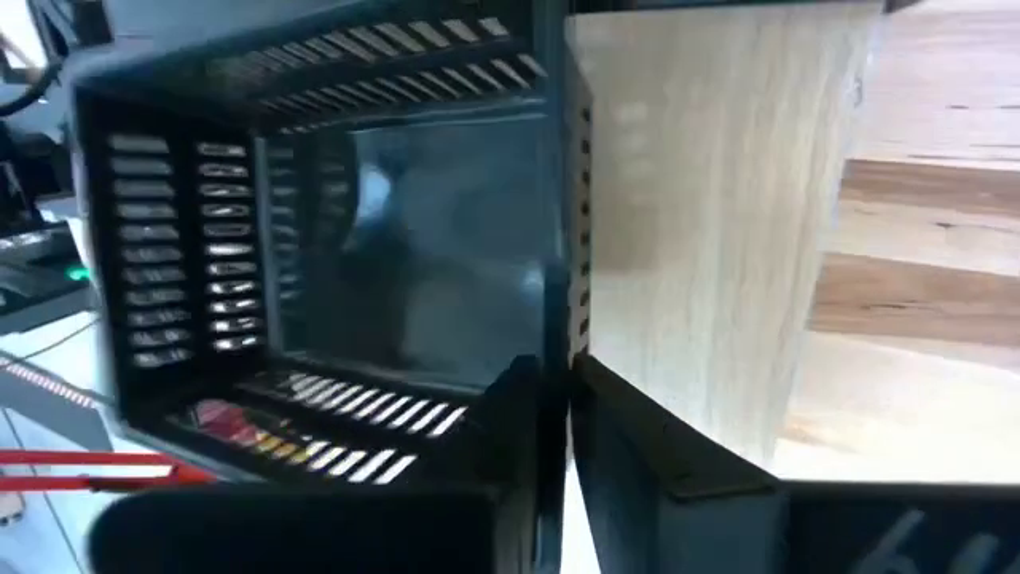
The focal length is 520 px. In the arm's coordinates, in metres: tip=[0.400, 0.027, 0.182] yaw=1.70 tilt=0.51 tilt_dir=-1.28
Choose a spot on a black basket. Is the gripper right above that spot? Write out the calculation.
Black basket: pixel (335, 165)
Where the gripper would land: (717, 189)
Error right in the picture ≈ -0.130 m
Error up in the picture ≈ 0.024 m
Picture right, in the arm's axes = (cos(yaw), sin(yaw)) = (cos(1.70), sin(1.70)) = (-0.129, 0.992)
Picture up, in the arm's axes = (-sin(yaw), cos(yaw)) = (-0.992, -0.129)
Move = error right × picture right + error up × picture up = -0.130 × (-0.129, 0.992) + 0.024 × (-0.992, -0.129) = (-0.007, -0.132) m
New position = tip + move = (0.400, 0.027) + (-0.007, -0.132) = (0.393, -0.105) m
Distance to move = √((-0.007)² + (-0.132)²) = 0.132 m
Lined up (within 0.02 m)? 0.132 ≥ 0.02, so no
